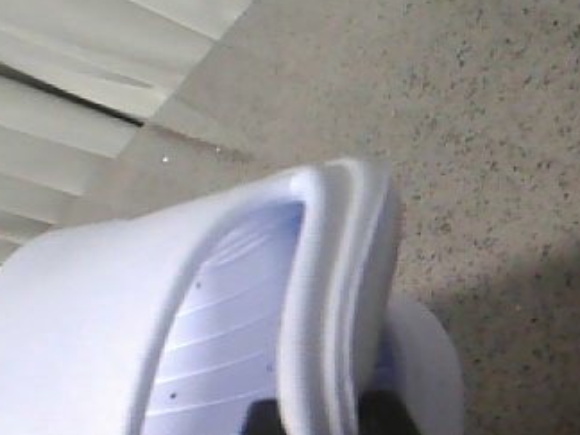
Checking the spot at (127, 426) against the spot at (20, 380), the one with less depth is the spot at (127, 426).
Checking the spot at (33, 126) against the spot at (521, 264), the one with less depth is the spot at (521, 264).
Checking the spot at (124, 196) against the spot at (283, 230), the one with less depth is the spot at (283, 230).
